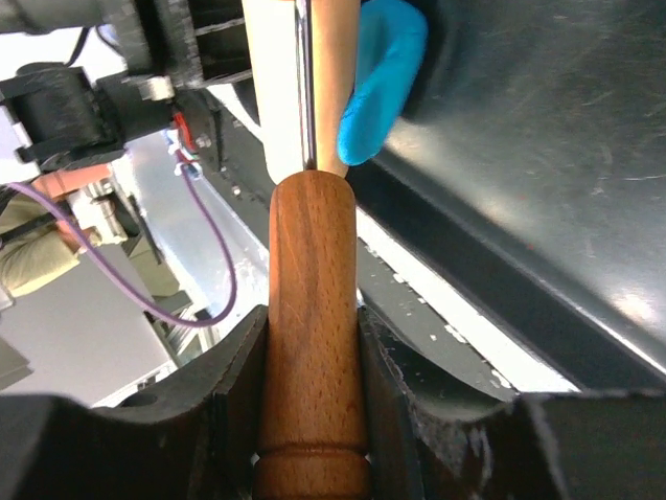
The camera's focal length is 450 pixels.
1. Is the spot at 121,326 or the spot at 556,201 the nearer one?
The spot at 556,201
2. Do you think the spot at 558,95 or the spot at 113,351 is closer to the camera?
The spot at 558,95
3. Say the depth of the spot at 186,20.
0.170 meters
